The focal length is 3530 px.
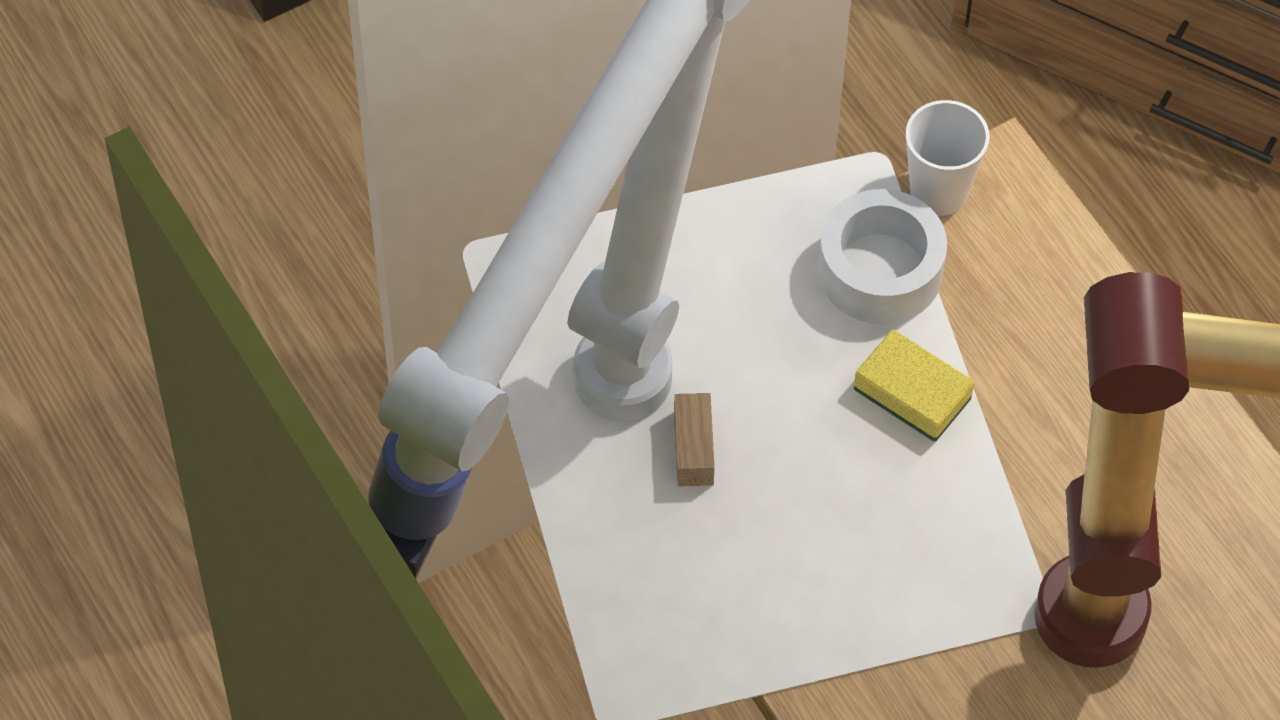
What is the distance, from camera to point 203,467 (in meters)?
2.786

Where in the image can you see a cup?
[945, 153]

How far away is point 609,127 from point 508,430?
3.954 feet

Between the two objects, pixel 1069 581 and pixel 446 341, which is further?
pixel 1069 581

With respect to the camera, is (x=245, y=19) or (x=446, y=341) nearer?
(x=446, y=341)

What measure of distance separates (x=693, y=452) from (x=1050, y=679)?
356 millimetres

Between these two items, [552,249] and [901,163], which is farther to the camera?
[901,163]

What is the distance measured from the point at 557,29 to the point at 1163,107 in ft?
3.962

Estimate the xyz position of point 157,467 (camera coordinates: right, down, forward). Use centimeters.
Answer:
(-55.3, 12.3, 404.7)

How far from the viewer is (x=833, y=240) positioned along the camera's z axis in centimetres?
309.1

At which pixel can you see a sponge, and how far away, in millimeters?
(913, 385), 3038 millimeters

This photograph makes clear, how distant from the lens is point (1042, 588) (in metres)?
2.936

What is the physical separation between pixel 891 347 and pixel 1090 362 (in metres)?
0.513

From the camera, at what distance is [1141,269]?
4.193 m

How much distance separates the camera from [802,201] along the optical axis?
3.168 m

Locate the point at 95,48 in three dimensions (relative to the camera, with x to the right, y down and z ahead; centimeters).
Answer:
(-66.9, -38.3, 434.3)

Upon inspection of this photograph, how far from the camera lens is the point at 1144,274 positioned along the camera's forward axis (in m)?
2.559

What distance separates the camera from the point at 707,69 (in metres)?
2.764

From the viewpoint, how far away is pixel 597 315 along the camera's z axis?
2952 millimetres
